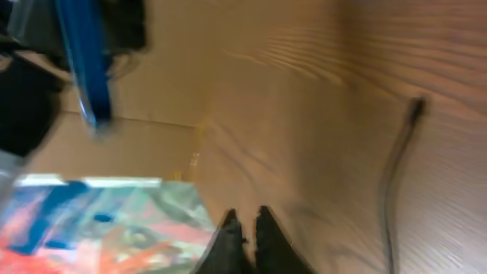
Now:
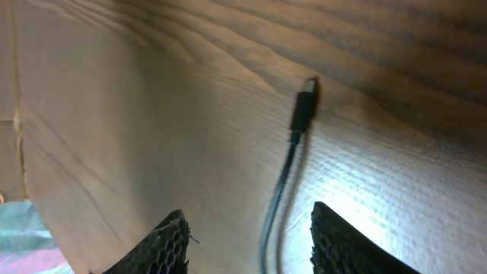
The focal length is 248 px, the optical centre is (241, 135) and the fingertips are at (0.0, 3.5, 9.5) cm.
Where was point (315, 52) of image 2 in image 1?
[427, 80]
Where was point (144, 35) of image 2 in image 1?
[315, 73]
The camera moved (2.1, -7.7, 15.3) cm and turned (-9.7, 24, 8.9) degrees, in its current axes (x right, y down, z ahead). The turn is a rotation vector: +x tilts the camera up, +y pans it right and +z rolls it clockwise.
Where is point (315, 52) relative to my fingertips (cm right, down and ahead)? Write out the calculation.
Match in image 1: (427, 80)
Lens distortion: small, but the shift is too small to rely on once the turn is undone
Depth ≈ 13.6 cm
Right of the camera = (x - centre x) * depth / focal length = (315 - 241) * 13.6 / 248 = 4.1 cm
Down from the camera = (y - centre y) * depth / focal length = (52 - 135) * 13.6 / 248 = -4.6 cm
From the fingertips = (right, down, depth) - fingertips = (4.1, -4.6, 13.6) - (0.0, 3.5, 9.5) = (4.1, -8.1, 4.1) cm
Between the fingers? no
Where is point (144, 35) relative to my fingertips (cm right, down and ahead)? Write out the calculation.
Match in image 1: (315, 73)
Lens distortion: small
Without the rotation = (315, 73) rotated by (9.7, -24, -8.9) degrees = (196, 25)
Shift in x = 196 - 144 = 52 px
Pixels from centre = 196 - 241 = -45 px
Depth = (focal length * move right - pixels from centre * move ahead) / shift = (248 * 2.1 - (-45) * 15.3) / 52 = (520.8 - (-688.5)) / 52 = 1209.3 / 52 = 23.3 cm
Right of the camera = (x - centre x) * depth / focal length = (144 - 241) * 23.3 / 248 = -9.1 cm
Down from the camera = (y - centre y) * depth / focal length = (35 - 135) * 23.3 / 248 = -9.4 cm
From the fingertips = (right, down, depth) - fingertips = (-9.1, -9.4, 23.3) - (0.0, 3.5, 9.5) = (-9.1, -12.9, 13.8) cm
Between the fingers? no
